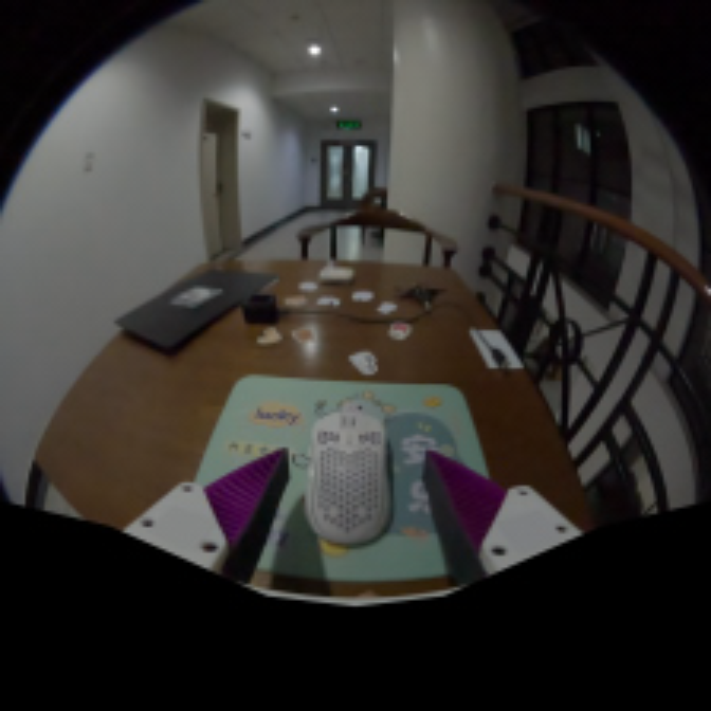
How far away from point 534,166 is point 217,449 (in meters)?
6.06

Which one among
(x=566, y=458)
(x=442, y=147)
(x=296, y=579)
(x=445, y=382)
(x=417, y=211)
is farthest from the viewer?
(x=417, y=211)

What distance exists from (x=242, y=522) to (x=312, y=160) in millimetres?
7198

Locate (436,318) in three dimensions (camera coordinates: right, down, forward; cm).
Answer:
(13.7, -6.1, 45.9)

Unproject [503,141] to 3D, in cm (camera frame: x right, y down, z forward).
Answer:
(80.3, -116.5, 99.0)

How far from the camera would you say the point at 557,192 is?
126.43 inches

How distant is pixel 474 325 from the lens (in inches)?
17.65

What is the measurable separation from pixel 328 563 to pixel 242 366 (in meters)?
0.26

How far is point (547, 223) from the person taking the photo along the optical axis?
81.3 centimetres

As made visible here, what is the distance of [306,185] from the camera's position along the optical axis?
5830 mm

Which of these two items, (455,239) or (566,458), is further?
(455,239)

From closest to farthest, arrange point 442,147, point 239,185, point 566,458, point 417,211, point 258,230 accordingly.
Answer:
point 566,458 < point 442,147 < point 417,211 < point 239,185 < point 258,230

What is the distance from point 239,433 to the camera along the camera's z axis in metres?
0.25

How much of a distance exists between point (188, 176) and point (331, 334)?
9.137 ft

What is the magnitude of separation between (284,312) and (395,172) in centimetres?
153.2

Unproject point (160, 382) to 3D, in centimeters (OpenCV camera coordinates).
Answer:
(-25.7, 3.7, 29.7)

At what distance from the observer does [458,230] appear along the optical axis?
1.35 meters

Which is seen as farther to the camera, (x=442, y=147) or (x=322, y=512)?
(x=442, y=147)

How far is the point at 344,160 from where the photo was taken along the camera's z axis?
17.785ft

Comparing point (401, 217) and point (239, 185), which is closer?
point (401, 217)

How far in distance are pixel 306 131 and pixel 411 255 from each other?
5837 mm

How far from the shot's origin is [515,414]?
0.923 feet

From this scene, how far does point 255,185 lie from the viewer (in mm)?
3427
